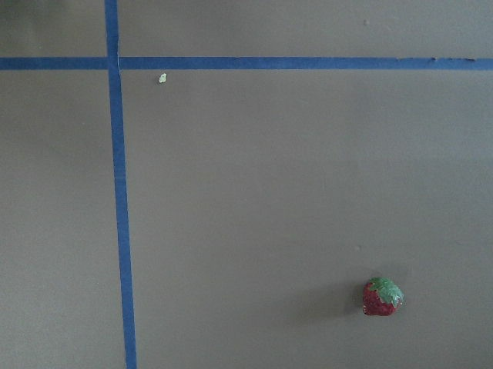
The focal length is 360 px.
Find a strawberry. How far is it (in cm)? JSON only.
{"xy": [382, 296], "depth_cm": 29.9}
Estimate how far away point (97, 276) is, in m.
0.308
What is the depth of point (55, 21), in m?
0.278
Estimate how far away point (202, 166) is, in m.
0.301
